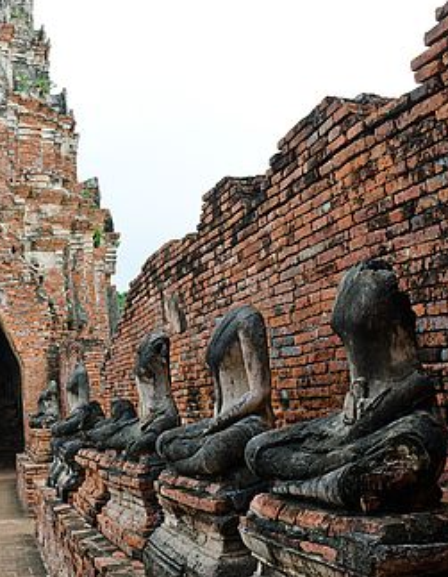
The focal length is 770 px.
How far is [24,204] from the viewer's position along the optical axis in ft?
81.2

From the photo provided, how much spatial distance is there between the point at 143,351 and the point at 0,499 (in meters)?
9.51

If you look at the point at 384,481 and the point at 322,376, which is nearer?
the point at 384,481

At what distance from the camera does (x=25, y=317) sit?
18.2m

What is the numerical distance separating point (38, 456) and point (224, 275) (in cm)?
861

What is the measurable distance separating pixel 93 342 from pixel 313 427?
588 inches

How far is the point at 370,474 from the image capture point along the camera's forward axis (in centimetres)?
229

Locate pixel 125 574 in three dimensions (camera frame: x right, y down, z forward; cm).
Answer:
(-54, 157, 428)

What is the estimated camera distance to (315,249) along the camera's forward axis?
428 centimetres

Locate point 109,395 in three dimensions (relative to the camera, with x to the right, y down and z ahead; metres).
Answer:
(-1.81, 1.69, 12.18)

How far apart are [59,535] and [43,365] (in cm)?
1179

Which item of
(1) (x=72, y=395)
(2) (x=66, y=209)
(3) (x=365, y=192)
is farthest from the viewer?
(2) (x=66, y=209)

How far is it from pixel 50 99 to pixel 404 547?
99.9 ft

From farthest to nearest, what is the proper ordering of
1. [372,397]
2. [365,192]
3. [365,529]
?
1. [365,192]
2. [372,397]
3. [365,529]

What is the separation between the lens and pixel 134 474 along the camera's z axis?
4795 mm

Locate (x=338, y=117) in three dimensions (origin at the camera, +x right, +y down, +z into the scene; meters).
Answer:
(0.58, -0.87, 3.95)

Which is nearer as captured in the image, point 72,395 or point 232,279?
point 232,279

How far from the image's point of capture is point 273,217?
483cm

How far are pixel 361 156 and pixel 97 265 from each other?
22853 mm

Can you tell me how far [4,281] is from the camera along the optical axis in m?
18.2

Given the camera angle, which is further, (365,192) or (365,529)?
(365,192)

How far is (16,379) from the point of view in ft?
75.3

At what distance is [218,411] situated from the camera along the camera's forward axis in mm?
4174
